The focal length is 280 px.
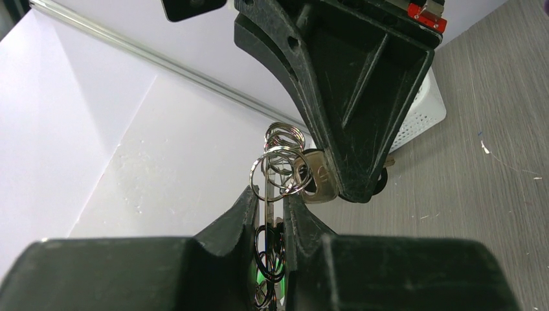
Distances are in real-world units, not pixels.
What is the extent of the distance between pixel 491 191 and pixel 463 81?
0.229 meters

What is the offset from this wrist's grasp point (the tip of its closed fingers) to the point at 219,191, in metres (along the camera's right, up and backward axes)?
(-0.159, -0.083, -0.682)

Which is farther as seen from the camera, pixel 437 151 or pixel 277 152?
pixel 437 151

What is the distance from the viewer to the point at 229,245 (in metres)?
0.069

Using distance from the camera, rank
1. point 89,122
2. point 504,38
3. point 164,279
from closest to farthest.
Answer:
point 164,279, point 504,38, point 89,122

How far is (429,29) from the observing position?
0.404 feet

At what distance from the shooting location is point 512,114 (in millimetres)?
421

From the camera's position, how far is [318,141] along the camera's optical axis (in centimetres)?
14.2

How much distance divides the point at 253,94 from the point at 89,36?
50.8cm

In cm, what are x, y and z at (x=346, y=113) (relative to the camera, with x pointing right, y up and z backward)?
(3.4, 2.1, -13.4)

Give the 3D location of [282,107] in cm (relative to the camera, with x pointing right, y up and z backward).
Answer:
(2.9, 17.2, -97.6)

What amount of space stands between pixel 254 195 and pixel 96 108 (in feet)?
2.645

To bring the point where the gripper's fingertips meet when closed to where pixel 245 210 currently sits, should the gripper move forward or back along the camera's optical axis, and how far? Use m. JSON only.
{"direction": "back", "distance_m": 0.045}

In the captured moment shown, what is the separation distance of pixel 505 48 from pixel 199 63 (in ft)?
2.473

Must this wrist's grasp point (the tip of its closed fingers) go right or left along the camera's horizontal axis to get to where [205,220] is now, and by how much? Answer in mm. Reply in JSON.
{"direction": "left", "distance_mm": 191}

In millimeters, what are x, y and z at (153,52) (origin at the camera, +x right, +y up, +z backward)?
(-373, 325, -859)

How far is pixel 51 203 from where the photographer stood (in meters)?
0.653

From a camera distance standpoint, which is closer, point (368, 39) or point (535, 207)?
point (368, 39)

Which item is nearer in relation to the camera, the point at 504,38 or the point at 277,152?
the point at 277,152

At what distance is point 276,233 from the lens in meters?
0.122

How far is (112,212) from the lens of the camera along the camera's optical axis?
0.699 meters

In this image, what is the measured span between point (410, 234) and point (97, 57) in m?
0.918

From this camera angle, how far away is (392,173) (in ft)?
1.975

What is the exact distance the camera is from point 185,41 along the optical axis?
0.806 meters

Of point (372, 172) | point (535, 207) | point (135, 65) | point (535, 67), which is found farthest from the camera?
point (135, 65)

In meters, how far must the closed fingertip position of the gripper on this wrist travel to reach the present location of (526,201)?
0.400

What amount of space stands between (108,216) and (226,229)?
0.737m
